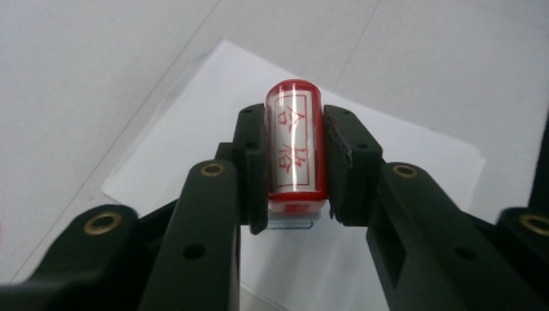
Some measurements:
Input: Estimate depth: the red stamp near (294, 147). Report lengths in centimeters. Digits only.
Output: 10.3
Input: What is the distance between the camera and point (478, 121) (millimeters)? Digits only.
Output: 150
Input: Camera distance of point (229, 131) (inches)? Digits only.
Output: 5.9
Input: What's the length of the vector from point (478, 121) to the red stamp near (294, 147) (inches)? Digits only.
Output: 4.5
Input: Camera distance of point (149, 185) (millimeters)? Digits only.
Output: 141
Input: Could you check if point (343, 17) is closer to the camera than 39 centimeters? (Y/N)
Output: Y
